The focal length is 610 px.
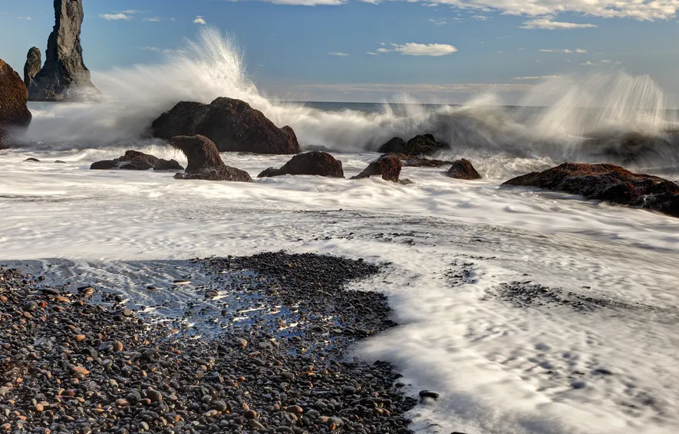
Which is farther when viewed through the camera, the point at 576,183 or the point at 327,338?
the point at 576,183

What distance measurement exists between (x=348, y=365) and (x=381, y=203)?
6.80 meters

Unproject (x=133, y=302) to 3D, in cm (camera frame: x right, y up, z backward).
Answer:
(-143, -59, -429)

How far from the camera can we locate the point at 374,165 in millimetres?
12391

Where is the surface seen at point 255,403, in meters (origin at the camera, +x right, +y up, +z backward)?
(-0.40, -0.88, -2.95)

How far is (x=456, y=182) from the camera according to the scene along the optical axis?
1338cm

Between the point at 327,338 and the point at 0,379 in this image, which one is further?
the point at 327,338

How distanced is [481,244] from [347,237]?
143 centimetres

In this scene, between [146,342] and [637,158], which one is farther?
[637,158]

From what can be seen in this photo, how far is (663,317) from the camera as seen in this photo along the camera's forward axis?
426 centimetres

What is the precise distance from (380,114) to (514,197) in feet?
57.0

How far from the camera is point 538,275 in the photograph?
5.32m

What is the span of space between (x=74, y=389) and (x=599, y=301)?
3615mm

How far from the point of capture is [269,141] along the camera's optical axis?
748 inches

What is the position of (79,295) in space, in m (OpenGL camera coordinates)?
(-1.82, -0.54, -4.32)

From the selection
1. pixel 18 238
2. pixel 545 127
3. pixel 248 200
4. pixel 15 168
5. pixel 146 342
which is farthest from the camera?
pixel 545 127

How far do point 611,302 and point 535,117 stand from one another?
2002 centimetres

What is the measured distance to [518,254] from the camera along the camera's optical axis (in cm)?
615

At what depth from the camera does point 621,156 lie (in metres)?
20.6

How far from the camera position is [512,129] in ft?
75.3

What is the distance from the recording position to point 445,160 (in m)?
19.1

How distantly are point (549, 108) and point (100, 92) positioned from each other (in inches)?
643

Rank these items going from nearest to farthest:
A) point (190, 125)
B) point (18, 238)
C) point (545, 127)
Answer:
point (18, 238), point (190, 125), point (545, 127)
